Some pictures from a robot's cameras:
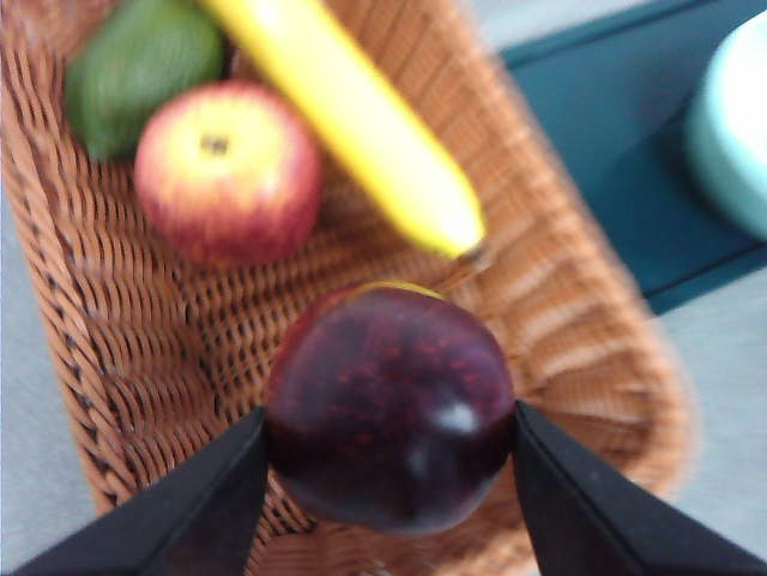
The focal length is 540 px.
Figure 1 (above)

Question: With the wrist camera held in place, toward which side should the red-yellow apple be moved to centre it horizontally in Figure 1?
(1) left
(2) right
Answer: 2

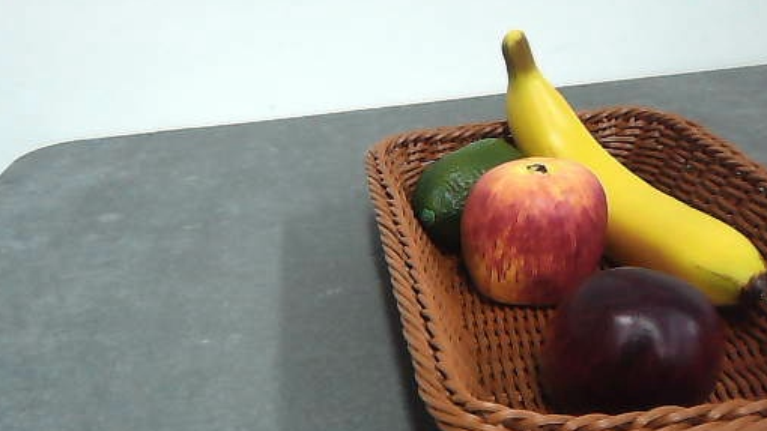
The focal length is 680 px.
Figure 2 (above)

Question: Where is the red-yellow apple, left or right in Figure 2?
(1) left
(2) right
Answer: 2

